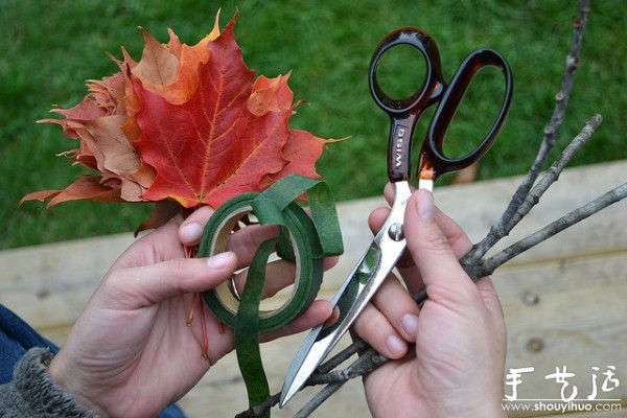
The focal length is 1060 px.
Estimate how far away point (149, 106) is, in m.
0.515
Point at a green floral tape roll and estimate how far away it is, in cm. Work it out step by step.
Pixel: (291, 247)
Edges: (249, 401), (299, 176)
Span in the image = √((299 − 249)² + (401 − 176)²) = 230 px
Physical span ≈ 11.3 cm
Distance = focal length × physical span ÷ span in the image = 1060 × 11.3 ÷ 230 = 52.1 cm
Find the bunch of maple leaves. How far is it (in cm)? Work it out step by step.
Pixel: (183, 129)
Edges: (22, 200), (294, 112)
Span in the image = √((294 − 22)² + (200 − 112)²) = 286 px
Physical span ≈ 14.2 cm
Distance = focal length × physical span ÷ span in the image = 1060 × 14.2 ÷ 286 = 52.6 cm
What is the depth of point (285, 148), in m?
0.545
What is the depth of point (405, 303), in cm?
55.6
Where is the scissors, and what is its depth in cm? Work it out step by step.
Pixel: (399, 178)
Edges: (283, 403), (478, 49)
Span in the image = √((478 − 283)² + (403 − 49)²) = 404 px
Physical span ≈ 20.9 cm
Distance = focal length × physical span ÷ span in the image = 1060 × 20.9 ÷ 404 = 54.8 cm
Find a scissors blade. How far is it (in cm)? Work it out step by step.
Pixel: (352, 295)
Edges: (281, 405), (409, 186)
Span in the image = √((409 − 281)² + (405 − 186)²) = 254 px
Physical span ≈ 13.1 cm
Distance = focal length × physical span ÷ span in the image = 1060 × 13.1 ÷ 254 = 54.7 cm
